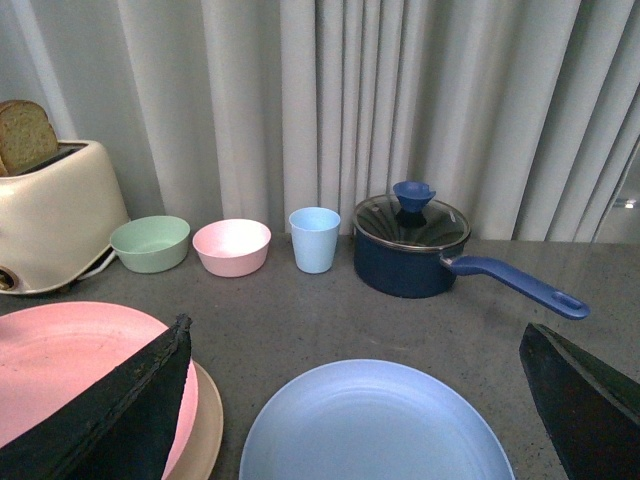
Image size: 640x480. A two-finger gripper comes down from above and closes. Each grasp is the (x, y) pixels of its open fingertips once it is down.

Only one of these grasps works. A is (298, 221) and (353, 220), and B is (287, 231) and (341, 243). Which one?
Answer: B

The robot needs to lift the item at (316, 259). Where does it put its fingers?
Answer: [[285, 233], [344, 235]]

